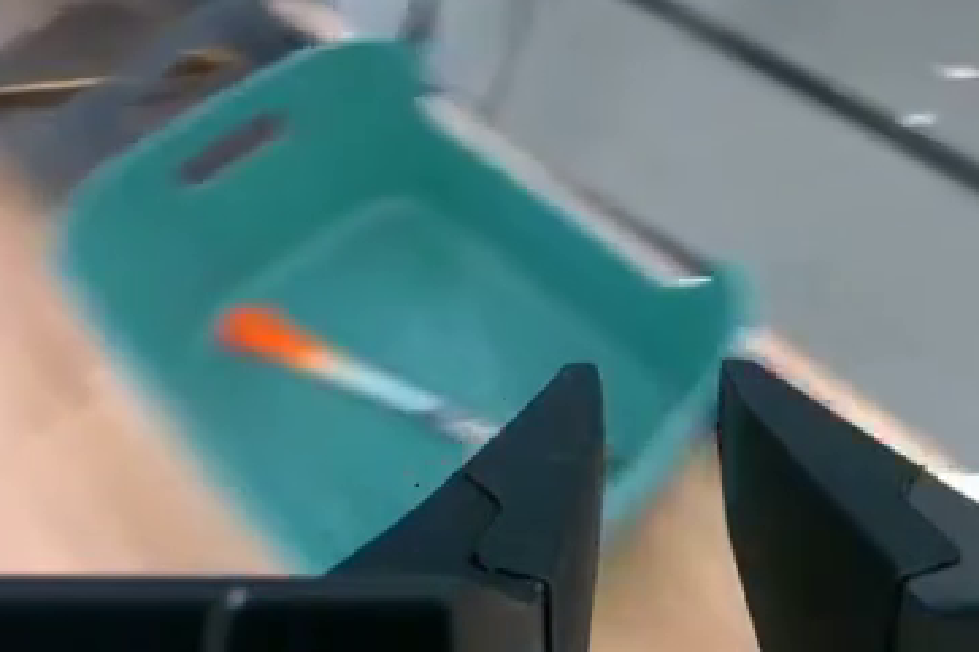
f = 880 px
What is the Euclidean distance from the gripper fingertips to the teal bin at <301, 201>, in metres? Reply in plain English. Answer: The distance separating the teal bin at <301, 201> from the fingertips is 0.277 m.
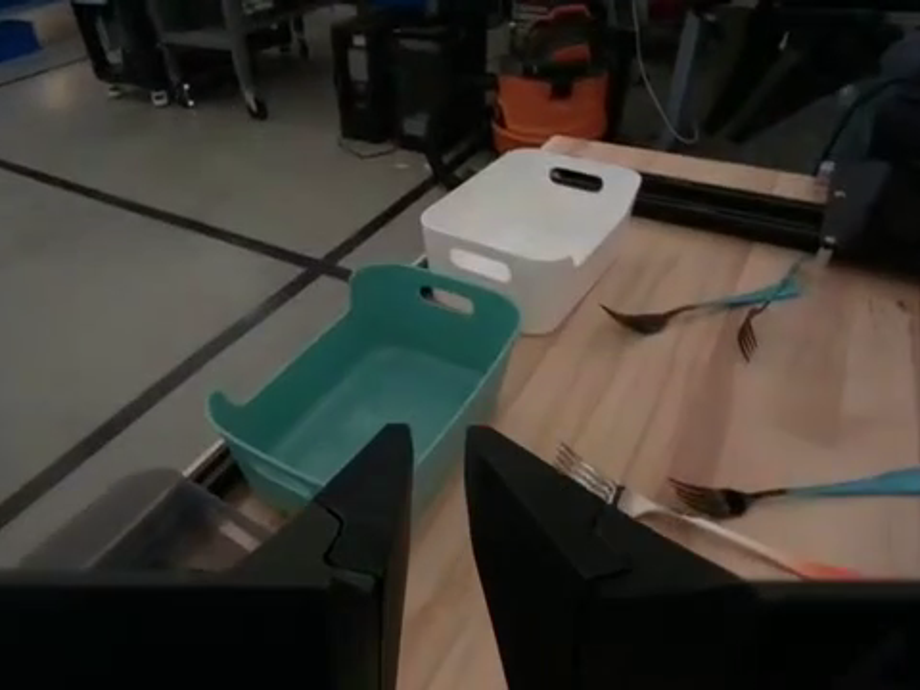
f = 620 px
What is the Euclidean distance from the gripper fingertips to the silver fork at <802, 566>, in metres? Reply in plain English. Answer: The distance separating the silver fork at <802, 566> from the fingertips is 0.350 m.
